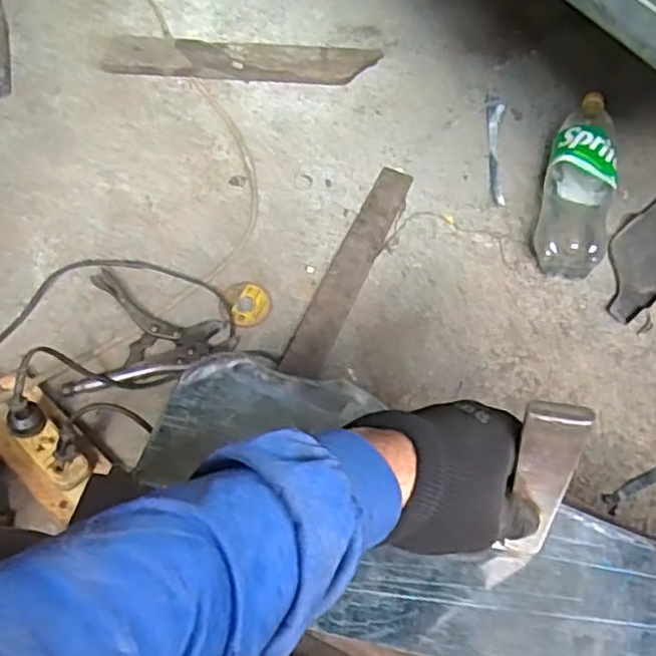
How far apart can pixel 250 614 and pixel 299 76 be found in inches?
39.49

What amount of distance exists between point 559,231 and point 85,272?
0.672 m

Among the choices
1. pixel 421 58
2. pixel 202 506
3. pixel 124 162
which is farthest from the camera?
pixel 421 58

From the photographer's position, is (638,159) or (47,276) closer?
(47,276)

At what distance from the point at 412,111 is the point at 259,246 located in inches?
14.57

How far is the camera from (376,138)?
108.1 centimetres

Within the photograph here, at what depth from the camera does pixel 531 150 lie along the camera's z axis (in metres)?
1.074

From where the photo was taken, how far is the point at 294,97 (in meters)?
1.114

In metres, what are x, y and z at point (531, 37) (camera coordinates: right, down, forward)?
(0.374, -0.535, 1.239)

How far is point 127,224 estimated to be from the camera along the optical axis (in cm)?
97.5

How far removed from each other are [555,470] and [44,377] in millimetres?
653

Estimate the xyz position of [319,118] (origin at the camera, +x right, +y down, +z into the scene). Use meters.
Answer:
(-0.014, -0.339, 1.091)

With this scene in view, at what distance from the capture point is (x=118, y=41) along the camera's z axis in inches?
44.98

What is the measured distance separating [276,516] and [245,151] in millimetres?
834

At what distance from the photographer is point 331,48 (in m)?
1.146

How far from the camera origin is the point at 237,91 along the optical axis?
1113 millimetres

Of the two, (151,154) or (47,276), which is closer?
(47,276)

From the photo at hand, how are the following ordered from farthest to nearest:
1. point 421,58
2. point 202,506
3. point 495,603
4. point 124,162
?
point 421,58 → point 124,162 → point 495,603 → point 202,506

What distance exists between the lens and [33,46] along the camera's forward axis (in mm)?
1149

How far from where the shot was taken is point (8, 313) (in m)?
0.894

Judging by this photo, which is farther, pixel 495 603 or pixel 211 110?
pixel 211 110

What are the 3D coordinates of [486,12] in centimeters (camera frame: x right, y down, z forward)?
(29.7, -58.8, 125.5)

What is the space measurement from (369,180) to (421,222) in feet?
0.353
